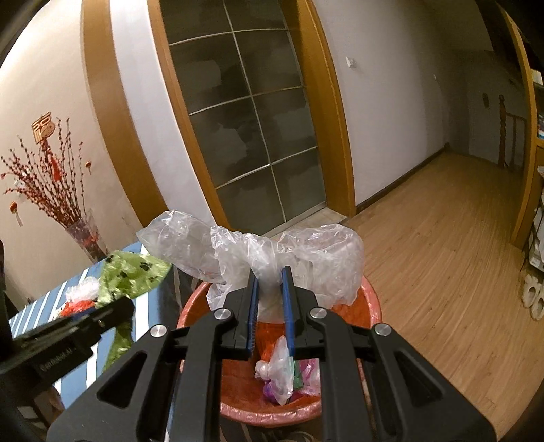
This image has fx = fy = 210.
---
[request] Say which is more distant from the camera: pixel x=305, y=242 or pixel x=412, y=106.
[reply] Pixel x=412, y=106.
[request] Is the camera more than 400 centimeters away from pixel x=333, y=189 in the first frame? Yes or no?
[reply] No.
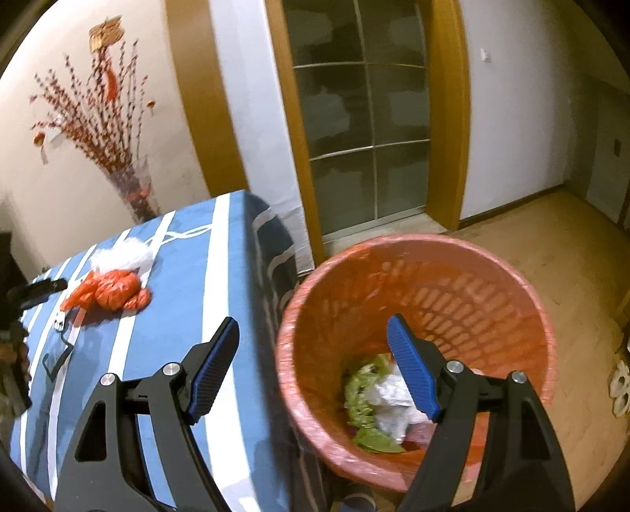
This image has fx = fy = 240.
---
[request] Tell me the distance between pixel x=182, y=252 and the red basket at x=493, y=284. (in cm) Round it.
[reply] 44 centimeters.
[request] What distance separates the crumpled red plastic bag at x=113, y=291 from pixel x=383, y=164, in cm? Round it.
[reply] 148 centimeters.
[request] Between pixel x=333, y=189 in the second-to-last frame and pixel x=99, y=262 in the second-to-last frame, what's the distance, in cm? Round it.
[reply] 163 centimeters.
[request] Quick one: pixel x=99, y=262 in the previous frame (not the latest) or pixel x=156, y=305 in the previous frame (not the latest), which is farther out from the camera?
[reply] Pixel x=99, y=262 in the previous frame (not the latest).
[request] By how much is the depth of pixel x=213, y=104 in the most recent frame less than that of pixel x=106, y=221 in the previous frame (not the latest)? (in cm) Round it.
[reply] 12 centimeters.
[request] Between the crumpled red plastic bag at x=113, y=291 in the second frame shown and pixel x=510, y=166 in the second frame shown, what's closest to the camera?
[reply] The crumpled red plastic bag at x=113, y=291 in the second frame shown.
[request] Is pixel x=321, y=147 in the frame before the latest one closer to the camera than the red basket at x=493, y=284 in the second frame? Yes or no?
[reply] No.
